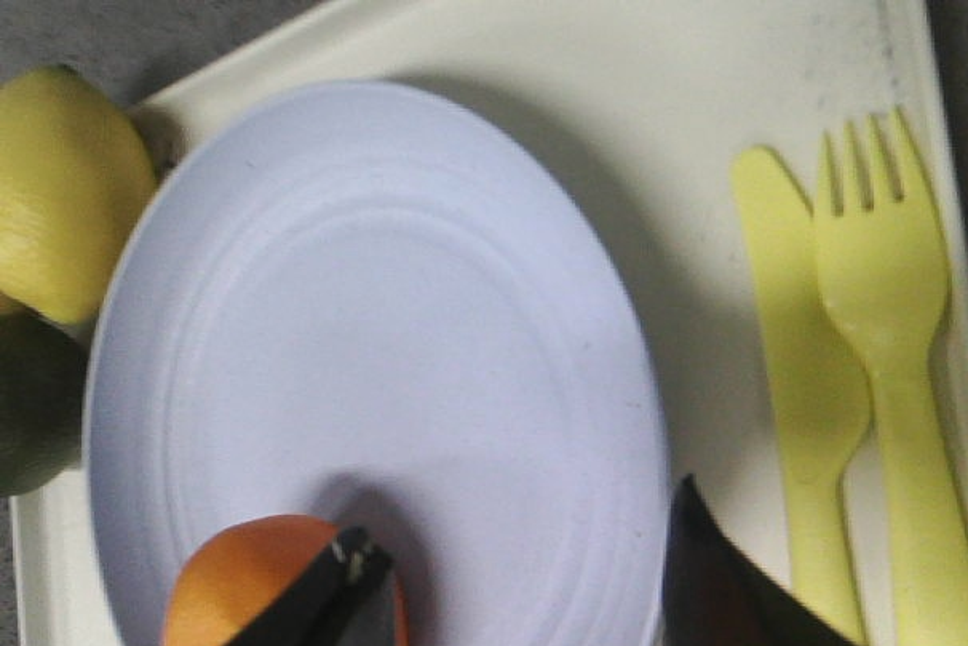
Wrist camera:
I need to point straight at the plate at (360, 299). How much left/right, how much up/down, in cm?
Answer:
5.2 cm left and 0.0 cm up in the gripper frame.
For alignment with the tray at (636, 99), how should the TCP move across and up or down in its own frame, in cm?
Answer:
That's 3.1 cm right and 6.3 cm up.
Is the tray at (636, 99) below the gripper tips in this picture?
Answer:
No.
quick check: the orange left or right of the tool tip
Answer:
Looks like left.
